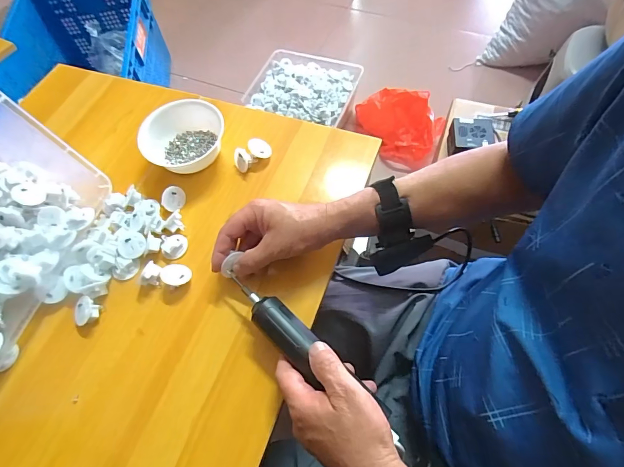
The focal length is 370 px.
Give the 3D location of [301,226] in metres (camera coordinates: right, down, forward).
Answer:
(-0.011, -0.007, 0.393)

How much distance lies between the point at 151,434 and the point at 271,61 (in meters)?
1.076

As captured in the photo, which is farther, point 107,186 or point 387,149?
point 387,149

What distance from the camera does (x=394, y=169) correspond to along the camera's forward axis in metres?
1.100

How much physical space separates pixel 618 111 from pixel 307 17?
1663 mm

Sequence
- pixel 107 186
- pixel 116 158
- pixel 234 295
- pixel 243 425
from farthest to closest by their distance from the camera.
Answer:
pixel 116 158 > pixel 107 186 > pixel 234 295 > pixel 243 425

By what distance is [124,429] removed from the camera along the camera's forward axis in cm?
37.6

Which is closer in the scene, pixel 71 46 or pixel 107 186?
pixel 107 186

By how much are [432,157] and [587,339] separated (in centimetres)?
93.5

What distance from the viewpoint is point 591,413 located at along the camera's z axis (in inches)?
8.89

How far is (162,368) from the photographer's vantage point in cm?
40.4

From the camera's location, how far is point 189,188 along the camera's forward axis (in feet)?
1.656

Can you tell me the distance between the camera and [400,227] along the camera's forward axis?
42.2cm

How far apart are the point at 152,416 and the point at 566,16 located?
53.05 inches

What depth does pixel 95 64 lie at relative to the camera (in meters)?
1.229

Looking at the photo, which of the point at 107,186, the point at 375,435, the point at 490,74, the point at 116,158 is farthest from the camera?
the point at 490,74

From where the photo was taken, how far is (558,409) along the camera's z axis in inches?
9.64

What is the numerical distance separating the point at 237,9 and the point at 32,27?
78.3cm

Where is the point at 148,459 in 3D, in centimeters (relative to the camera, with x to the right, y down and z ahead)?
(-16.1, 22.3, 36.4)

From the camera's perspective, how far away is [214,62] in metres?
1.673

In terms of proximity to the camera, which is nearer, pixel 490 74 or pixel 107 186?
pixel 107 186

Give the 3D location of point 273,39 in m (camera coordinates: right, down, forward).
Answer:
(-0.175, -0.887, 1.685)

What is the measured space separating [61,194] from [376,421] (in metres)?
0.452
